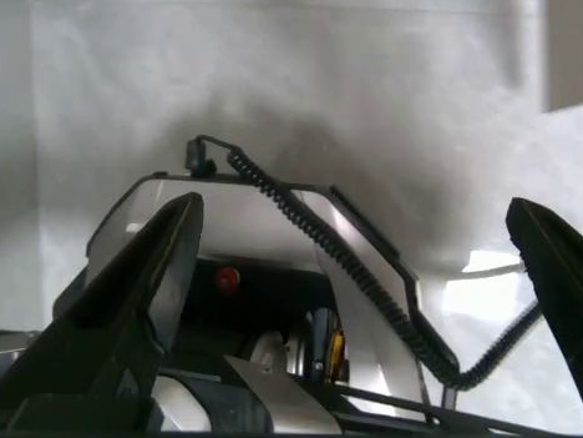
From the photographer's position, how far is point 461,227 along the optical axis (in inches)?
25.91

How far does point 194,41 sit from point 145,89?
0.128 metres

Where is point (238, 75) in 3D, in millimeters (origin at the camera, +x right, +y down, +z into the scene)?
(-88, -242, 695)

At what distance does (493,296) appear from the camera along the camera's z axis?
0.675m

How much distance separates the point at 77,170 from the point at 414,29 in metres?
0.675

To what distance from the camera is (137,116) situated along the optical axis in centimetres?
76.7

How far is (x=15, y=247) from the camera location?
33.22 inches

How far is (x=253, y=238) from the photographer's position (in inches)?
19.91

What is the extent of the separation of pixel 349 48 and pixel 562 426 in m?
0.752

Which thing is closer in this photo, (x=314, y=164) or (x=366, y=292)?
(x=366, y=292)

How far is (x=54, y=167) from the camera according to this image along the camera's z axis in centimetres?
84.8

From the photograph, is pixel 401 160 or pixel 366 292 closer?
pixel 366 292

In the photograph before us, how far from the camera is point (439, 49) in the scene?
0.604m

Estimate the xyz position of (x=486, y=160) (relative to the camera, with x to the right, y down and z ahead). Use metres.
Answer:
(0.310, -0.093, 0.620)

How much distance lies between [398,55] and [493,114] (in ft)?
0.573

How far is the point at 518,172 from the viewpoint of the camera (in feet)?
2.009

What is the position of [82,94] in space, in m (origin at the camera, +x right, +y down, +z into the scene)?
(-0.382, -0.230, 0.781)

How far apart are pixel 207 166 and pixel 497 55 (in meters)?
0.457

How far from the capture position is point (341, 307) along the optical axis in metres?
0.476

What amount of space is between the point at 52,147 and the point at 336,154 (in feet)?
1.841

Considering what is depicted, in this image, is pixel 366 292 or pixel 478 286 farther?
pixel 478 286
